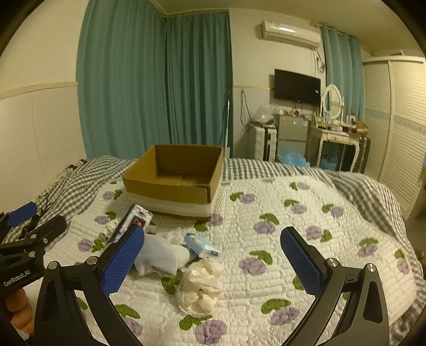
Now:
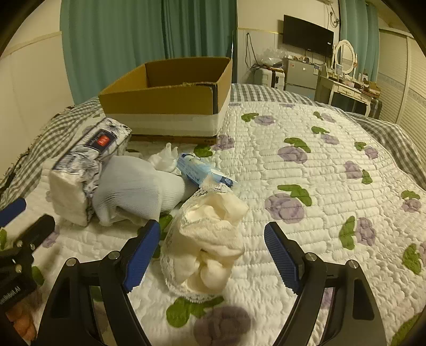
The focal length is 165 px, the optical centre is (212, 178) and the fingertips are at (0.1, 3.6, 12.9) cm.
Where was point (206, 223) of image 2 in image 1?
[201, 276]
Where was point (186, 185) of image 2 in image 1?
[190, 254]
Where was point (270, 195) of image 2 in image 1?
[243, 258]
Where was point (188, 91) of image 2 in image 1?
[190, 190]
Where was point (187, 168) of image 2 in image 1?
[191, 244]
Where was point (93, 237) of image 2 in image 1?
[130, 282]
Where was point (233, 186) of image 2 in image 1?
[218, 255]
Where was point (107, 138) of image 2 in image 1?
[141, 223]
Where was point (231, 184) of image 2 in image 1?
[217, 254]
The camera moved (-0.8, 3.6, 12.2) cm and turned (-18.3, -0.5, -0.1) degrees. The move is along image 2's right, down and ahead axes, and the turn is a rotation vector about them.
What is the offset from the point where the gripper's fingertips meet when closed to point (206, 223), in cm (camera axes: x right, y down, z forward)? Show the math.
Match in image 1: (201, 276)
Lens distortion: too large to triangulate
Depth by eye ~ 10.6 cm
Right of the camera = (x - centre x) * depth / focal length = (206 - 212) * 10.6 / 165 = -0.4 cm
Down from the camera = (y - centre y) * depth / focal length = (223 - 178) * 10.6 / 165 = 2.9 cm
From the fingertips = (right, down, depth) - fingertips = (-0.4, 2.9, 10.6) - (0.1, 3.6, 12.9) = (-0.5, -0.7, -2.3) cm
Between the fingers? maybe
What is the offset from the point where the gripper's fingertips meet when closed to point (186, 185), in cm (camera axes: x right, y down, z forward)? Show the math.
Match in image 1: (190, 254)
Lens distortion: too large to triangulate
Depth by eye ~ 16.6 cm
Right of the camera = (x - centre x) * depth / focal length = (186 - 212) * 16.6 / 165 = -2.6 cm
Down from the camera = (y - centre y) * depth / focal length = (185 - 178) * 16.6 / 165 = 0.7 cm
From the fingertips = (right, down, depth) - fingertips = (-2.6, 0.7, 16.6) - (0.1, 3.6, 12.9) = (-2.7, -2.9, 3.7) cm
Between the fingers? no
